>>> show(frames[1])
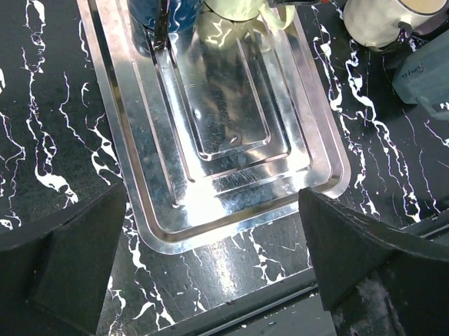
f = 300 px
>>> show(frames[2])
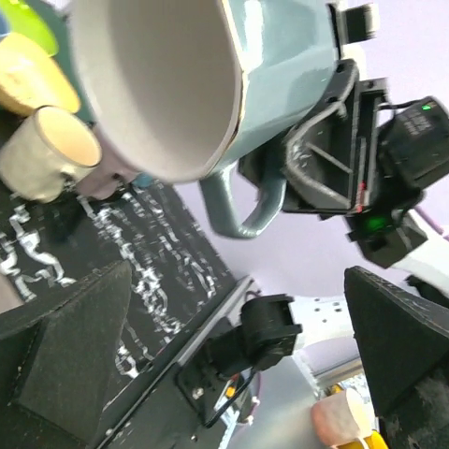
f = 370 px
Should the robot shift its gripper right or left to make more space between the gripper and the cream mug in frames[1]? Left
